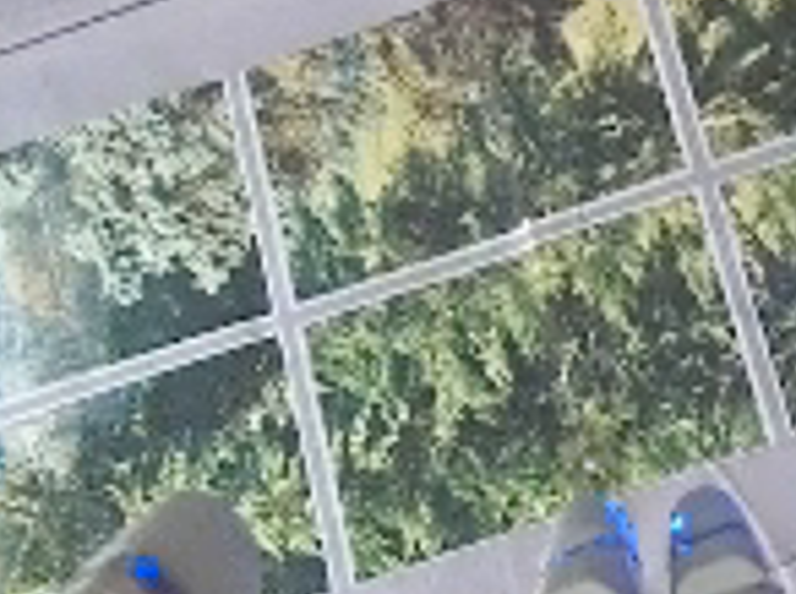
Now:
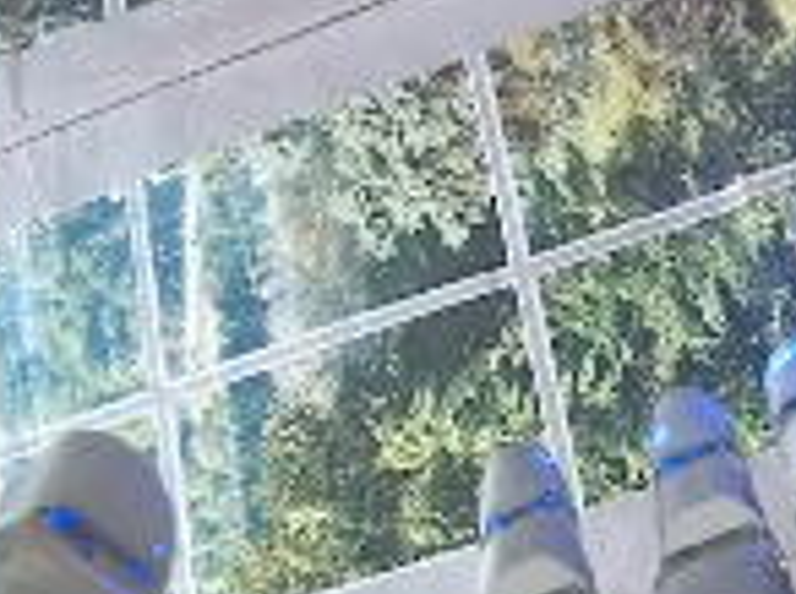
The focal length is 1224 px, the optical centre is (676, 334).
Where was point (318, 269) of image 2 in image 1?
[52, 315]
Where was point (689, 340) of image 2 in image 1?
[470, 398]
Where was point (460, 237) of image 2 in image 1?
[216, 280]
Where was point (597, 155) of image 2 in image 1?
[370, 192]
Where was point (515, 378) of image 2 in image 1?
[279, 440]
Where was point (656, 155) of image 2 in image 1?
[436, 193]
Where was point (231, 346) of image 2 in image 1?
out of view
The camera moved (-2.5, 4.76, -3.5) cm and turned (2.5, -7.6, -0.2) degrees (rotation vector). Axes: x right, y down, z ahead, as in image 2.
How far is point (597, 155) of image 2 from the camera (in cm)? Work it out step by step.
Match in image 1: (370, 192)
Lens distortion: small, but non-square pixels can throw off triangulation
Depth by eye ≈ 62.1 cm
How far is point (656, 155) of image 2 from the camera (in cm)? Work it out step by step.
Match in image 1: (436, 193)
Lens distortion: small, but non-square pixels can throw off triangulation
Depth by eye ≈ 61.5 cm
